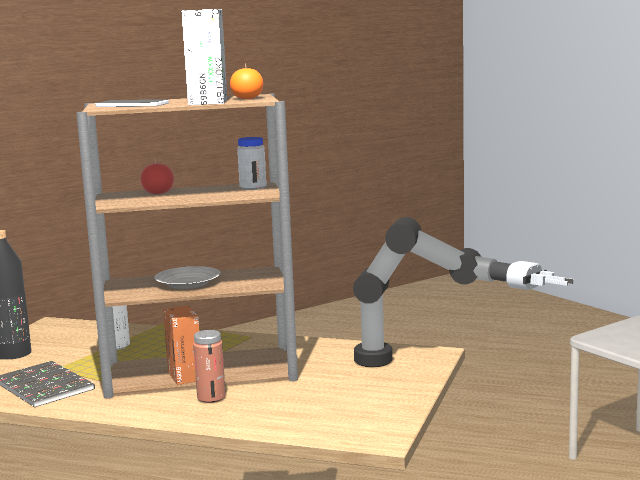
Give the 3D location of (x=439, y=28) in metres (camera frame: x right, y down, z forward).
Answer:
(0.695, -1.231, 5.675)

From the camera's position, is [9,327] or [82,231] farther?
[82,231]

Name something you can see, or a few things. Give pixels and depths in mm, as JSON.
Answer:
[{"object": "jar", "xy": [251, 163], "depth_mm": 2155}, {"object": "box", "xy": [180, 342], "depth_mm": 2128}]

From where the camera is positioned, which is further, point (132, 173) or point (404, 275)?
point (404, 275)

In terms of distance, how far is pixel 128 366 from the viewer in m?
2.271

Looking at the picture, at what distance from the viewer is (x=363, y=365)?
7.325 feet

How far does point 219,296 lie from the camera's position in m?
2.103

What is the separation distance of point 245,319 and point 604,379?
192.3 centimetres

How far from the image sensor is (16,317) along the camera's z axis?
2362 mm

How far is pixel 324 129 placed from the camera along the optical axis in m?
5.335

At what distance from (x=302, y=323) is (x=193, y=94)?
3.279m

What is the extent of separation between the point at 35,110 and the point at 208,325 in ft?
4.723

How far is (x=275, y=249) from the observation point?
7.534 feet

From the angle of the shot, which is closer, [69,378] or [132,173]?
[69,378]

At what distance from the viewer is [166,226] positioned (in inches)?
192.51

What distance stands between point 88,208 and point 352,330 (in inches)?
124.82

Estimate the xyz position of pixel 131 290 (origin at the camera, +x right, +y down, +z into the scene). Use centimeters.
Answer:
(-41.7, 11.2, 215.8)

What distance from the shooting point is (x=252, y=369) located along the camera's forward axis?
2.221m
